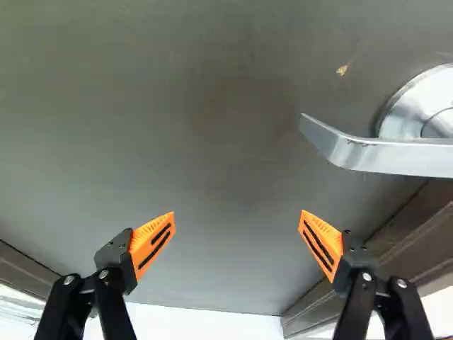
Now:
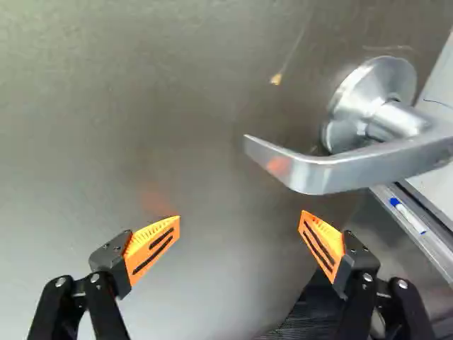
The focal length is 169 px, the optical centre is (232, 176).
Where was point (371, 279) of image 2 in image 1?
on the gripper
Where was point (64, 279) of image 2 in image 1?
on the gripper
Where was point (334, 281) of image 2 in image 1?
on the gripper
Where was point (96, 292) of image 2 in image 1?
on the gripper
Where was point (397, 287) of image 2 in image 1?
on the gripper
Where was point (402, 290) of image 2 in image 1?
on the gripper
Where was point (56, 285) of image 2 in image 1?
on the gripper
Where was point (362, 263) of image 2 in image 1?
on the gripper
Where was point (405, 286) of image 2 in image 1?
on the gripper
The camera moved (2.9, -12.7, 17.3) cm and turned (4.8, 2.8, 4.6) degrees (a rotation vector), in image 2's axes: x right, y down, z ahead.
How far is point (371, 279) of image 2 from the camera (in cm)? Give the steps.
Match in image 1: it moves with the camera, so can't triangulate
Depth: about 10.2 cm
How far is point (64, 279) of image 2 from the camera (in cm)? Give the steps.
Match in image 1: it moves with the camera, so can't triangulate
Depth: about 10.0 cm
